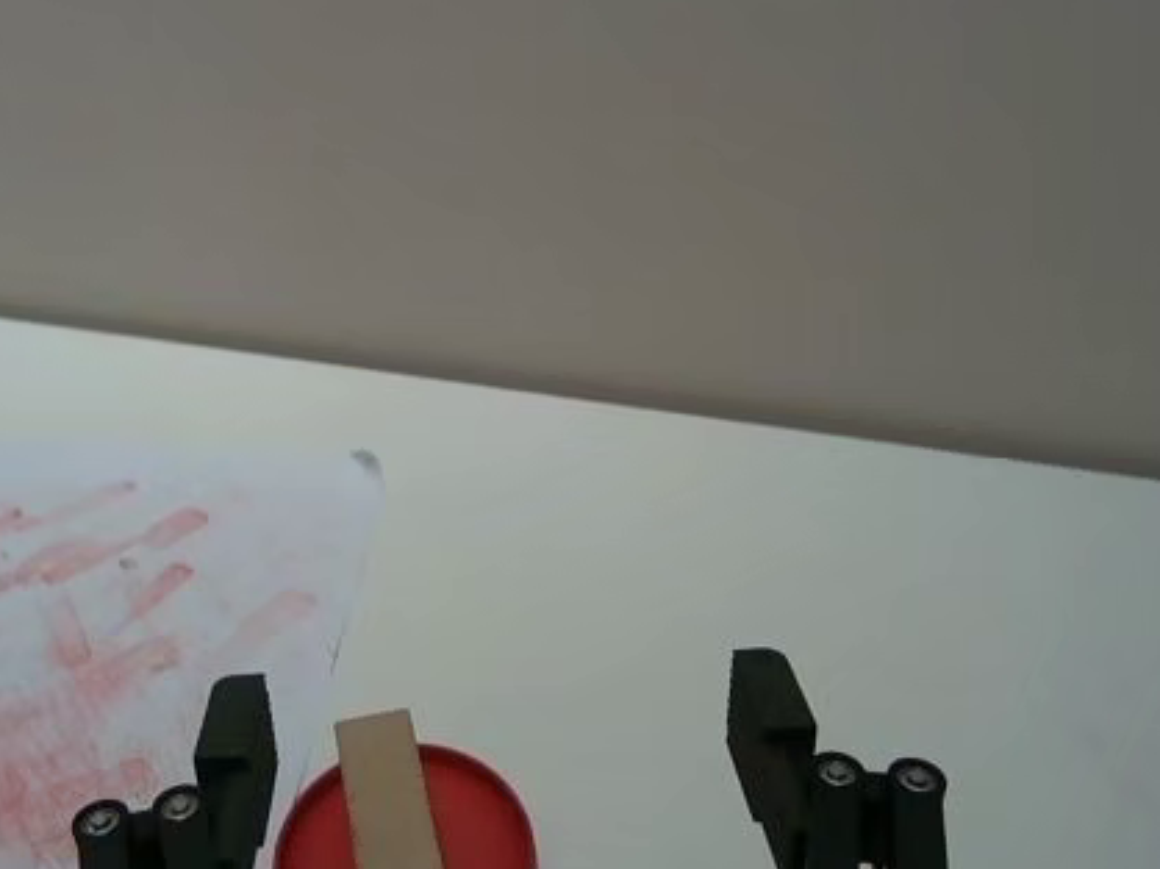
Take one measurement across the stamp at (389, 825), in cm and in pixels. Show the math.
Physical size ≈ 1.7 cm
Endpoints: (352, 832), (431, 819)
Size in pixels = √((431 - 352)² + (832 - 819)²) = 80 px
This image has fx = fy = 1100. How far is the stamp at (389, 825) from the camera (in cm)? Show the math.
Distance from the camera = focal length × physical size / size in pixels = 1100 × 1.7 / 80 = 23.4 cm
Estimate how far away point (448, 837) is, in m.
0.281
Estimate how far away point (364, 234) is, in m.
0.410
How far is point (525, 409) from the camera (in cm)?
40.8
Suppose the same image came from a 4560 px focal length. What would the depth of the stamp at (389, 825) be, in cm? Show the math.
Distance from the camera = focal length × physical size / size in pixels = 4560 × 1.7 / 80 = 96.9 cm
